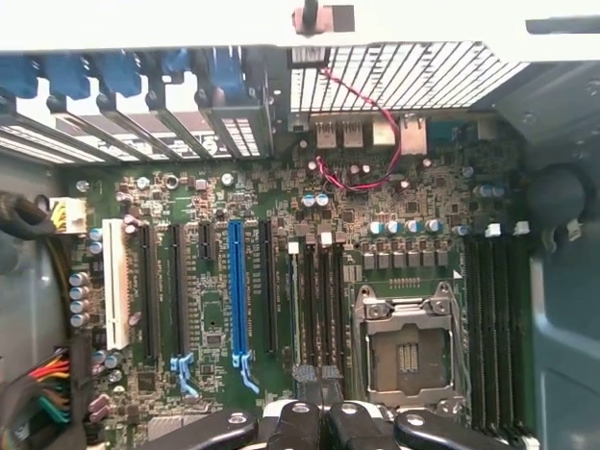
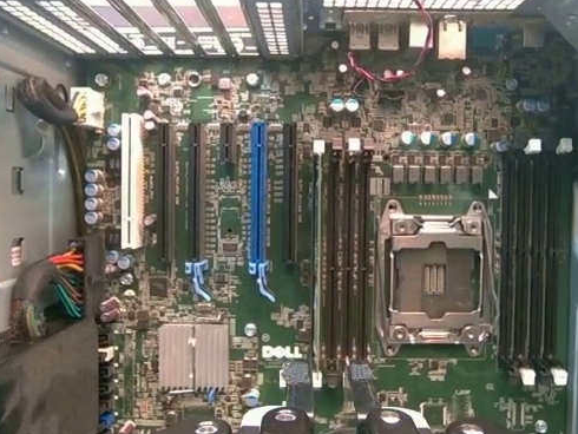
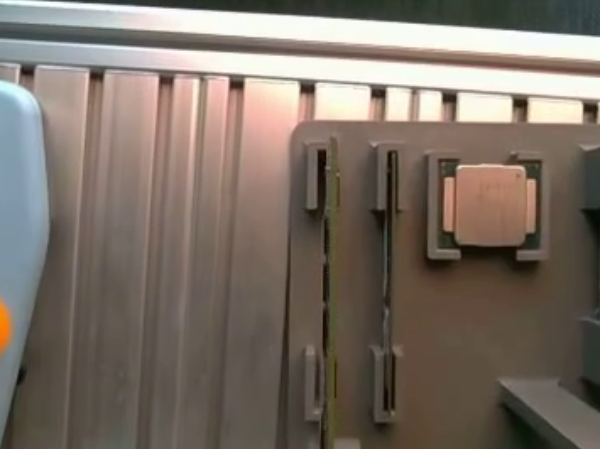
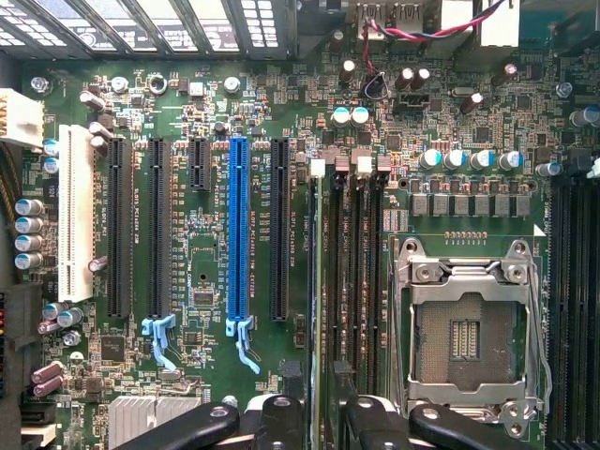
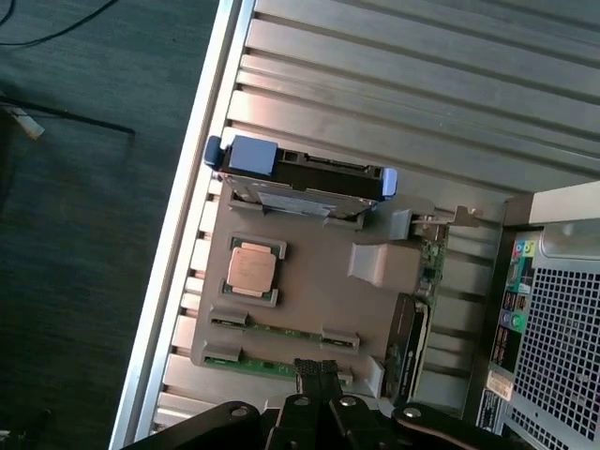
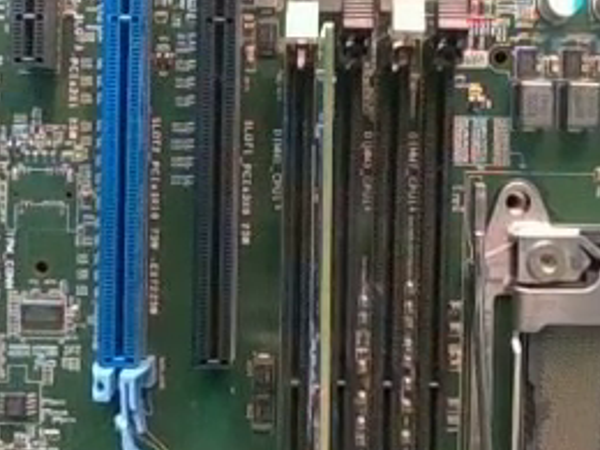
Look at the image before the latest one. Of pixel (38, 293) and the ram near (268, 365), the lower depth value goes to the ram near (268, 365).
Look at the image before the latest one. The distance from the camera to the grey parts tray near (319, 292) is 37.2 centimetres.
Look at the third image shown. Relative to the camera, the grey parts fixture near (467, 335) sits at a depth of 36.5 centimetres.
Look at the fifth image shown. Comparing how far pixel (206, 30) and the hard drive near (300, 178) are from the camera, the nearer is the hard drive near (300, 178).
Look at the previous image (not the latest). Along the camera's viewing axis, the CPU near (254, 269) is 35.7 centimetres out.
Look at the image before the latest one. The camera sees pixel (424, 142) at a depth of 39.3 centimetres.
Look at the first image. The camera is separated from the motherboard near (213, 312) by 26.3 centimetres.
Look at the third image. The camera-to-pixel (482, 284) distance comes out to 36.4 centimetres.
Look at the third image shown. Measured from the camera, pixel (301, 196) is 36.9 centimetres away.
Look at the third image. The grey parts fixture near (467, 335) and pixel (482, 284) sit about 2.9 centimetres from each other.
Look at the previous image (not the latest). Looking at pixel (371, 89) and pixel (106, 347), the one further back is pixel (106, 347).
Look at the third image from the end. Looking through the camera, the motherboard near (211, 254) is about 19.1 centimetres away.
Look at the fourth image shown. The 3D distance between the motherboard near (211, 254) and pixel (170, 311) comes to 3.6 centimetres.
